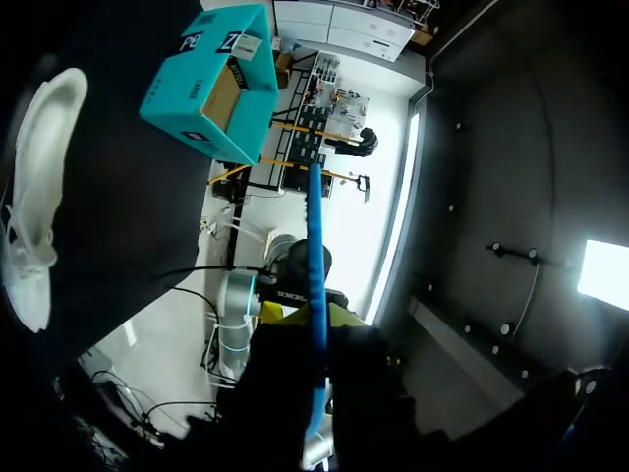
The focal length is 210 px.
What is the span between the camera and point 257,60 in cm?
40.8

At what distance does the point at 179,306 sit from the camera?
166.7cm

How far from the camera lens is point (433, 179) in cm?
307.0

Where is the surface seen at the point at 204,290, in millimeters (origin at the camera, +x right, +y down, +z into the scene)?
(-1493, 777, 2323)

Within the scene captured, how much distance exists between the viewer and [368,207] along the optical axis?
10.158 feet

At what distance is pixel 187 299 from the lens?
1.852m

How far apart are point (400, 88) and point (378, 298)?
3.614 m

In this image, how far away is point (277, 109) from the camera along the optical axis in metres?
2.870

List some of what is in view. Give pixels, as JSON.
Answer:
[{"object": "insole", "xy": [315, 275]}]

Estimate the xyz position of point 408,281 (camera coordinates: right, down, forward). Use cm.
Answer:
(154.1, 88.1, 329.0)

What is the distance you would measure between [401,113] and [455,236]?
2288 millimetres

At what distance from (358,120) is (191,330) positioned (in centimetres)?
384.5

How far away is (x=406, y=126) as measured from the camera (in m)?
3.060

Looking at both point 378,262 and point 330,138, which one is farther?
point 378,262

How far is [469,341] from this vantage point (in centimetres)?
172.3

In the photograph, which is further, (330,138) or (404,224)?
(404,224)

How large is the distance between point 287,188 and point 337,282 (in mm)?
1637
